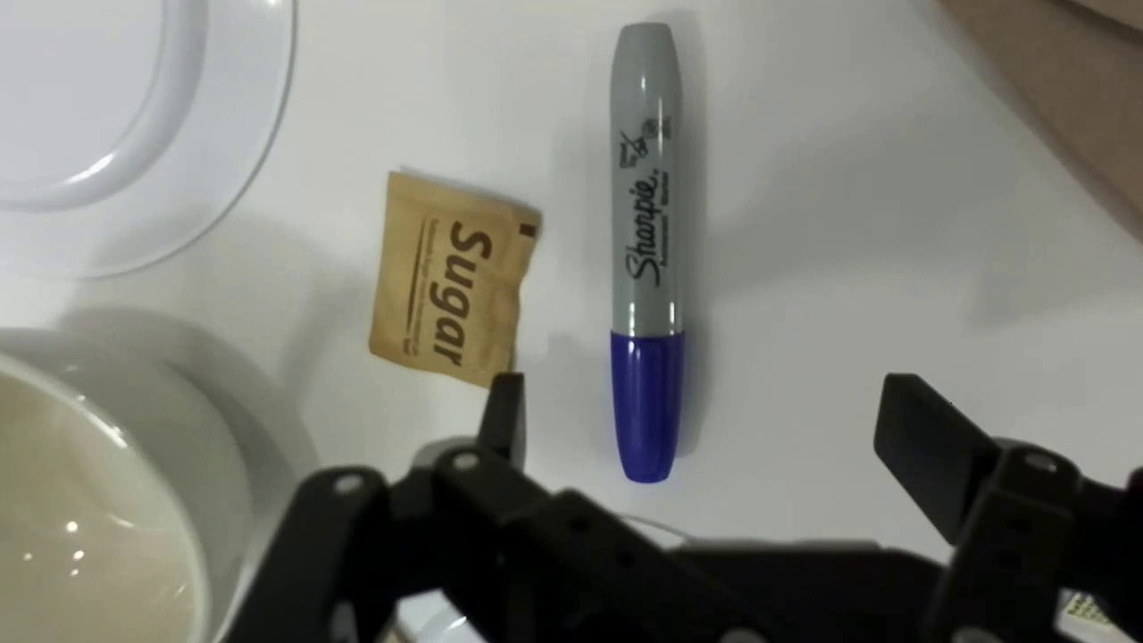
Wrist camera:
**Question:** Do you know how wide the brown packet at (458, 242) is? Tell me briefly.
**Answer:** About 44 mm across.

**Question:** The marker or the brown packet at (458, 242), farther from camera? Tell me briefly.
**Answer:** It would be the brown packet.

